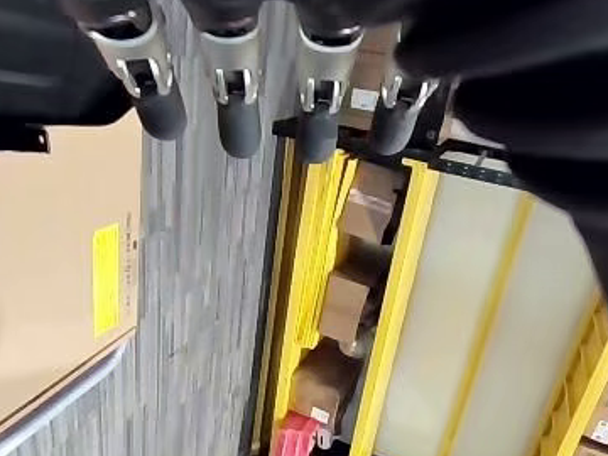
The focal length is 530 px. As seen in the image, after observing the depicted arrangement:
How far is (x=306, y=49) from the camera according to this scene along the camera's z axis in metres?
0.151

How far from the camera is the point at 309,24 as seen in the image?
0.446 feet

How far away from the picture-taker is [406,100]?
15.9 centimetres

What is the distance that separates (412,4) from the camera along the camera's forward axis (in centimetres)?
6.6

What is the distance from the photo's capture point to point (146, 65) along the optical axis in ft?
0.473

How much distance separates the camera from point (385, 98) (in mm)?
163

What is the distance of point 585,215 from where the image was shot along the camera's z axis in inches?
2.79

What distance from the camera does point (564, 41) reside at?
0.057 meters

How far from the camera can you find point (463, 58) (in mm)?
66
